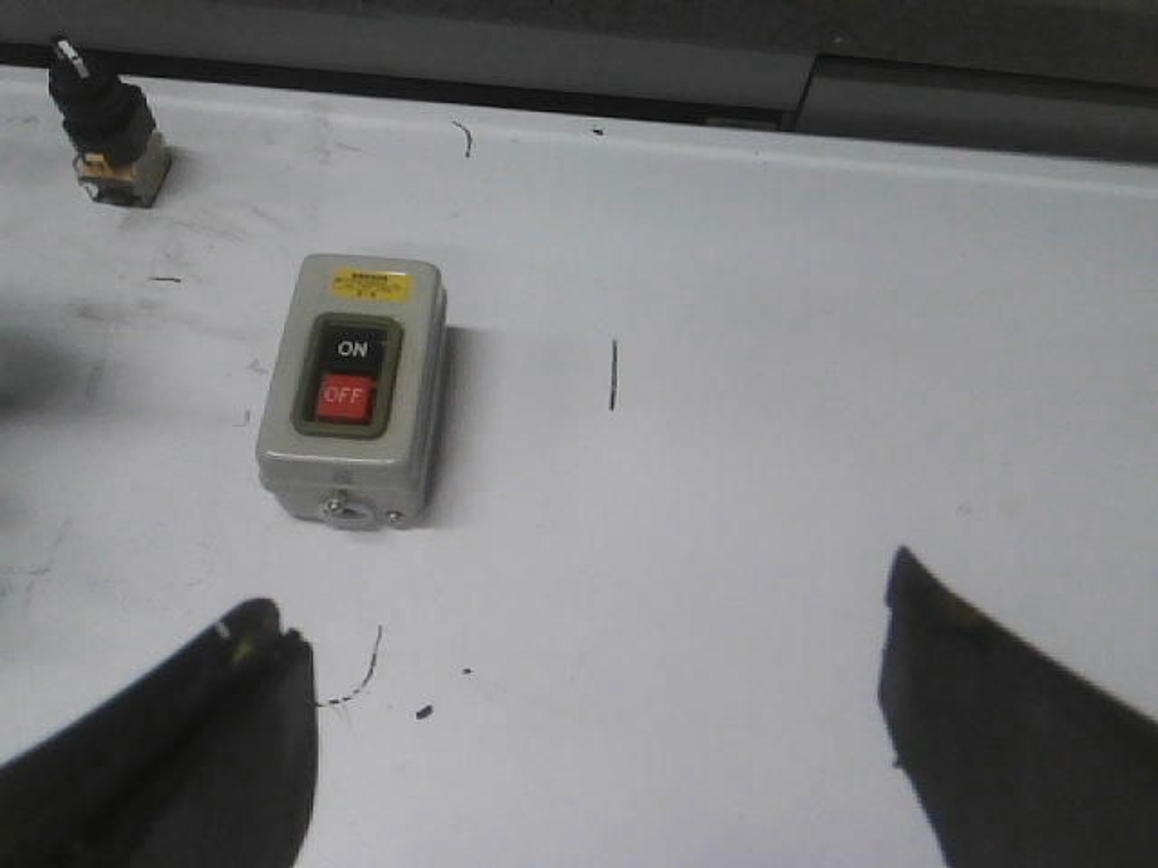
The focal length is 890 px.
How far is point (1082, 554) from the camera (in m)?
0.37
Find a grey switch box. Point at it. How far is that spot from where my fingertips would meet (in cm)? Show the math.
Where the fingertips would meet: at (596, 657), depth ≈ 11.7 cm
Grey switch box: at (355, 384), depth ≈ 32.2 cm
Ahead = object depth - fingertip depth = 32.2 - 11.7 = 20.5 cm
Right of the fingertips ≈ -8.2 cm
Down from the fingertips ≈ -4.2 cm
Total distance = √(ahead² + right² + down²) = √(20.5² + (-8.2)² + (-4.2)²) = 22.5 cm
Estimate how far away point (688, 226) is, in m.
0.45
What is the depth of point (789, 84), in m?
0.47
